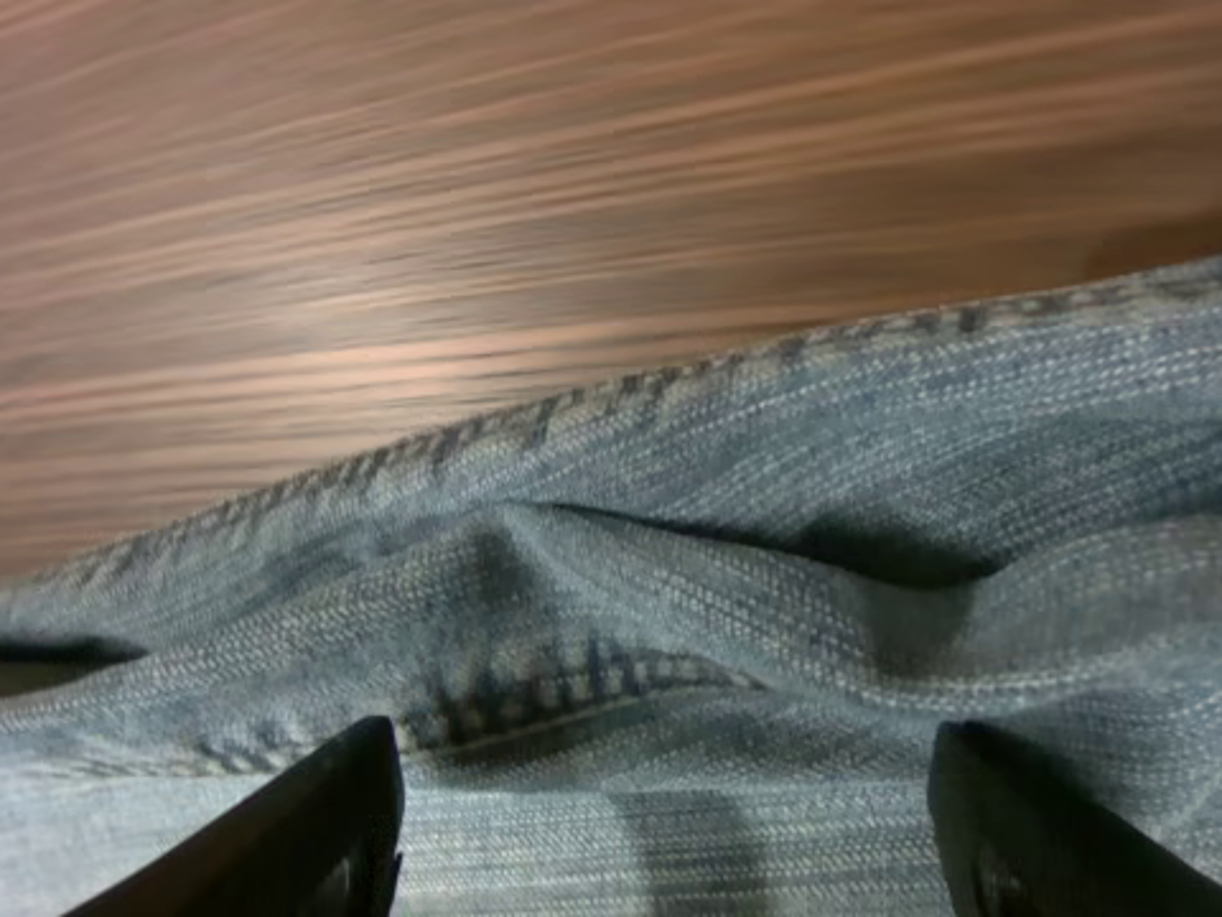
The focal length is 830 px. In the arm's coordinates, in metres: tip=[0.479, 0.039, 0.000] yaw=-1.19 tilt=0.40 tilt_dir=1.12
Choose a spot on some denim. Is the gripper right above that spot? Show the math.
Denim: pixel (1093, 513)
Going straight down, the gripper lands at: (701, 731)
Offset right in the image ≈ 0.041 m
Offset up in the image ≈ 0.031 m
Image right, in the arm's axes = (cos(yaw), sin(yaw)) = (cos(-1.19), sin(-1.19)) = (0.372, -0.928)
Image up, in the arm's axes = (-sin(yaw), cos(yaw)) = (0.928, 0.372)
Move = offset right · image right + offset up · image up = 0.041 · (0.372, -0.928) + 0.031 · (0.928, 0.372) = (0.044, -0.027) m
Goal = tip + move = (0.479, 0.039) + (0.044, -0.027) = (0.523, 0.012) m
Length of the move = √(0.044² + (-0.027)²) = 0.052 m
Lined up (within 0.02 m)? 0.052 ≥ 0.02, so no
